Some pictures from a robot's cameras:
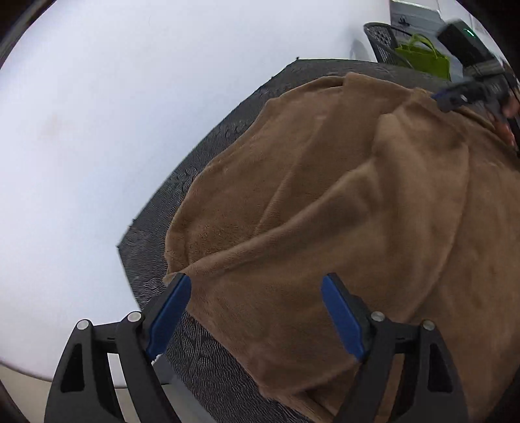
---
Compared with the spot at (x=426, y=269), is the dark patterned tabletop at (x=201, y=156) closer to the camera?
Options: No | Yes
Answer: No
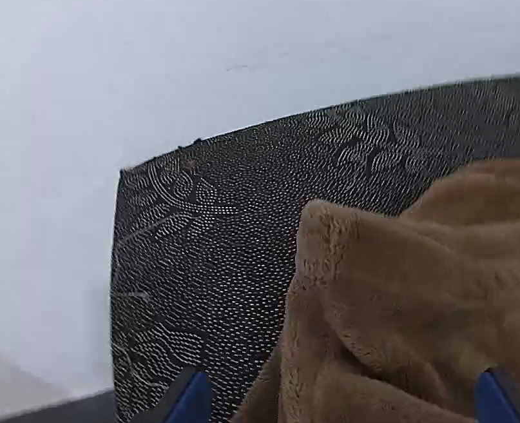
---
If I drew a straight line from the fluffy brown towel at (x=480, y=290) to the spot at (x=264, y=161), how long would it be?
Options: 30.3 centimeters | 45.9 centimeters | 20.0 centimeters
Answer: 20.0 centimeters
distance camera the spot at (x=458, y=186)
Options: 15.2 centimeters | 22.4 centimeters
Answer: 22.4 centimeters
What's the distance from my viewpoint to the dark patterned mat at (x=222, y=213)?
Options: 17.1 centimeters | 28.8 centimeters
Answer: 28.8 centimeters
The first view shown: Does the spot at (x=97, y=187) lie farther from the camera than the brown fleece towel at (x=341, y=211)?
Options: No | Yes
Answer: Yes
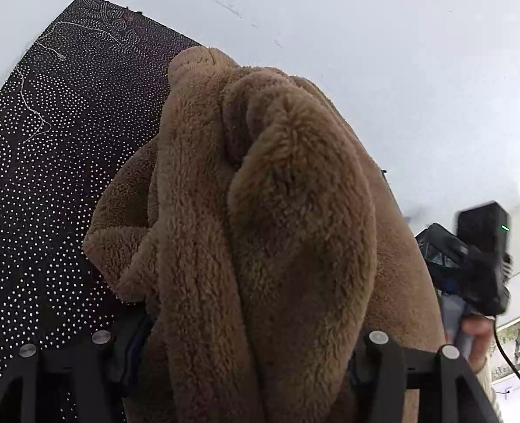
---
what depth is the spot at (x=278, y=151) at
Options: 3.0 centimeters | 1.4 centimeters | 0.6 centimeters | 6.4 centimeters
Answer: 6.4 centimeters
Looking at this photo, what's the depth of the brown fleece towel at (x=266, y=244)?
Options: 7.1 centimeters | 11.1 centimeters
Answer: 7.1 centimeters
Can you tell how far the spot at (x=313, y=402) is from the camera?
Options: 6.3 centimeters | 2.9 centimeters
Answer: 6.3 centimeters
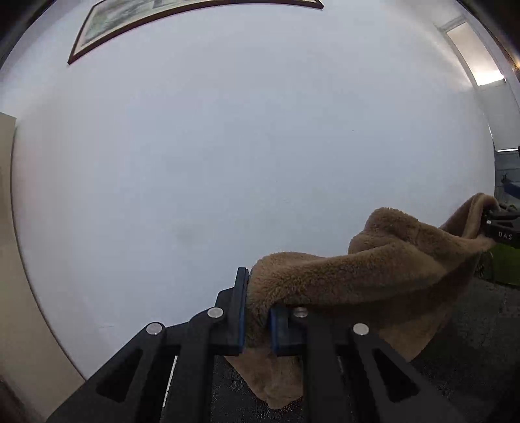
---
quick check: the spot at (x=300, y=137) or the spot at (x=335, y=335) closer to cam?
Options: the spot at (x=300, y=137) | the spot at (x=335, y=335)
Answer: the spot at (x=335, y=335)
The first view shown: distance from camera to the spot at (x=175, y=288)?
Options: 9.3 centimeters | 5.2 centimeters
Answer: 9.3 centimeters
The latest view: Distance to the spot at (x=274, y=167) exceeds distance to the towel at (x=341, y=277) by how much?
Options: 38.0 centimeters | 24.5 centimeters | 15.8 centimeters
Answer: 38.0 centimeters
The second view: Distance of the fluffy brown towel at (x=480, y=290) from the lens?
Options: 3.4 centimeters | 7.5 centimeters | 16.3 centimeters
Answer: 16.3 centimeters
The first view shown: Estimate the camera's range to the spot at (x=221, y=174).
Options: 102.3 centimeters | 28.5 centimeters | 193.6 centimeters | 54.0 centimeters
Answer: 28.5 centimeters
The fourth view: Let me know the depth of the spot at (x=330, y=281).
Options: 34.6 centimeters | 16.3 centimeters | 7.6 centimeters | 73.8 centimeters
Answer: 7.6 centimeters
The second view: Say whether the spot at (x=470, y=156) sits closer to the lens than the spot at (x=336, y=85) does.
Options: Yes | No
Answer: Yes
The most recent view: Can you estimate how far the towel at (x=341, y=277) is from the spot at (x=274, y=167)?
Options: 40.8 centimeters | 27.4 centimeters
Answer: 40.8 centimeters
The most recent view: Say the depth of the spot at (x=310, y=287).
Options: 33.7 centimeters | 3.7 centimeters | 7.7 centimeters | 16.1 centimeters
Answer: 7.7 centimeters
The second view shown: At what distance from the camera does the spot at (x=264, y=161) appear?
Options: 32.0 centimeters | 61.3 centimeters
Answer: 32.0 centimeters
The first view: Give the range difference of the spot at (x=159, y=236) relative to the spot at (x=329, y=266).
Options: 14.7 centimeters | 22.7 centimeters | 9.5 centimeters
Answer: 14.7 centimeters
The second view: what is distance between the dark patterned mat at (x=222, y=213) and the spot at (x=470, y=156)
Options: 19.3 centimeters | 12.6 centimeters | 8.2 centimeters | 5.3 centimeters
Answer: 19.3 centimeters
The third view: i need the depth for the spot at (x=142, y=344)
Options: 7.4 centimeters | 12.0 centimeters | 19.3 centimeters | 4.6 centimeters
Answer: 7.4 centimeters
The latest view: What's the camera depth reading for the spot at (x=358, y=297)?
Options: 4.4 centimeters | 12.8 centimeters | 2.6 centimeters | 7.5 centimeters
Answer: 7.5 centimeters
